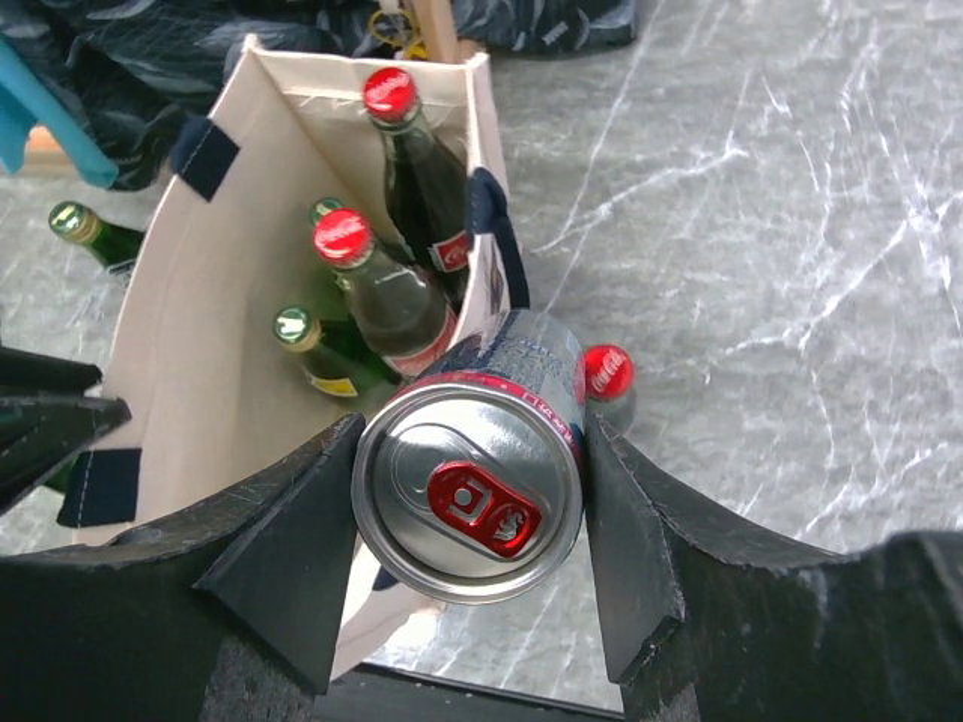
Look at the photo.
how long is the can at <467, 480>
roughly 7.0 cm
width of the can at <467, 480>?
roughly 4.9 cm
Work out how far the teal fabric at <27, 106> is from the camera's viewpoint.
roughly 39.1 cm
